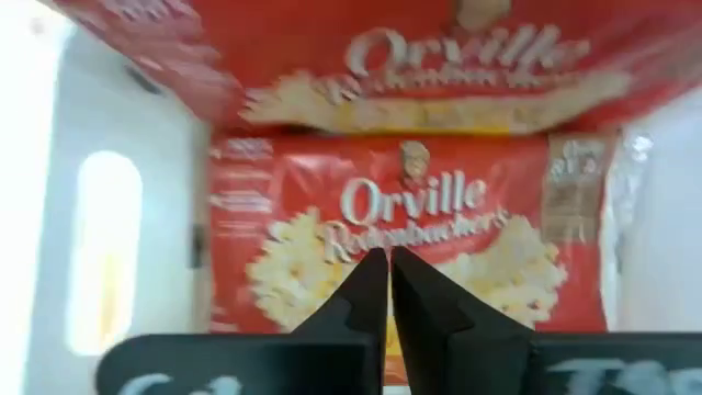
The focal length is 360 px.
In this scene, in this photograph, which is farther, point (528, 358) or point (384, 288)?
point (384, 288)

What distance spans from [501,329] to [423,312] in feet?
0.051

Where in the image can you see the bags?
(422, 235)

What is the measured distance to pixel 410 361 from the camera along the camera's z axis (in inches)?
3.27

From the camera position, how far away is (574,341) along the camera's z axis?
0.035 metres

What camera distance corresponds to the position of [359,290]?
0.075 m

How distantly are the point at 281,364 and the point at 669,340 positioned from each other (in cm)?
3.9

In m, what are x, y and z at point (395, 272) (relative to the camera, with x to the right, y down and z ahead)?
(0.011, 0.018, 0.092)

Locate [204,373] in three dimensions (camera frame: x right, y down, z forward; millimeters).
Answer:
(-15, 18, 36)

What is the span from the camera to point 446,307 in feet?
0.220

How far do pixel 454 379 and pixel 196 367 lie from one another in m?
0.039

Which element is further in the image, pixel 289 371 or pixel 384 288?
pixel 384 288

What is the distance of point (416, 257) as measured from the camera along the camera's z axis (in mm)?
96

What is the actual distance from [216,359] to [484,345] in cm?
3.3

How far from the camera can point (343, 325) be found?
6.1 cm

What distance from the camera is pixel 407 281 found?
3.23 inches

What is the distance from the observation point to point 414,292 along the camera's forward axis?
0.251 feet

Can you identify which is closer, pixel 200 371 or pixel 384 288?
pixel 200 371
